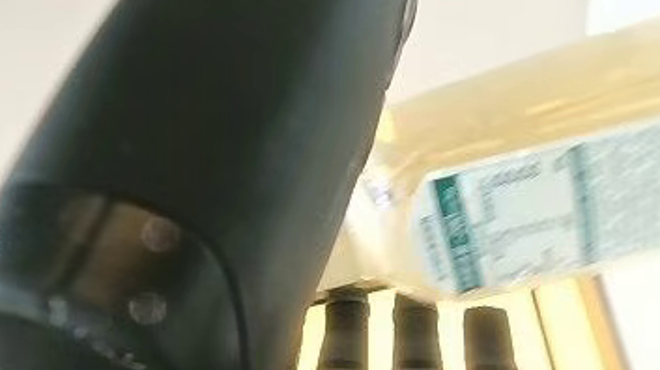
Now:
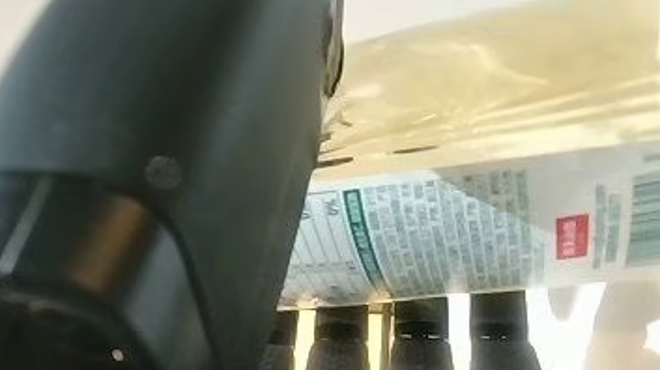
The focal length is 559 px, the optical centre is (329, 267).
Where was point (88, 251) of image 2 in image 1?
moved
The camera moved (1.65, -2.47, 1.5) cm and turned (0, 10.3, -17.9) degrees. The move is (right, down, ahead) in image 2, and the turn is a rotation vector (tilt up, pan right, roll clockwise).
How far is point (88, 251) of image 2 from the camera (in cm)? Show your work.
Match in image 1: it moved, so can't triangulate
Estimated depth ≈ 5.0 cm
